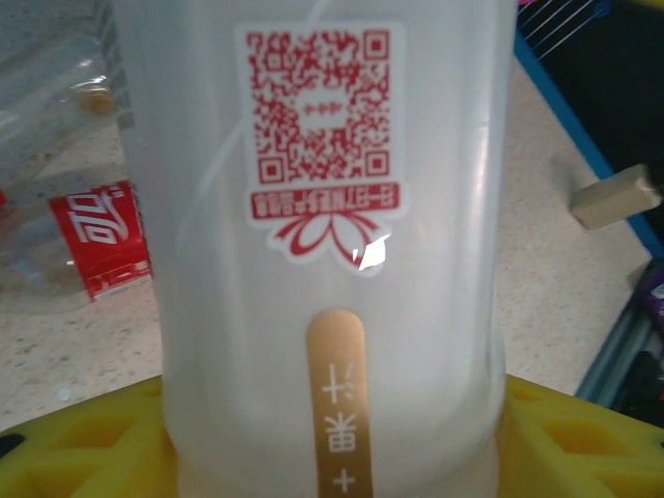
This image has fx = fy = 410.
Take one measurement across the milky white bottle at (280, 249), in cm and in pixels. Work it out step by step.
Real size ≈ 4.4 cm
Edge pixels: (149, 249), (495, 249)
Apparent size = 495 - 149 = 346 px
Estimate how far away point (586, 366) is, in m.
0.44
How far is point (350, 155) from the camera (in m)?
0.04
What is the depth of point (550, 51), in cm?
59.8
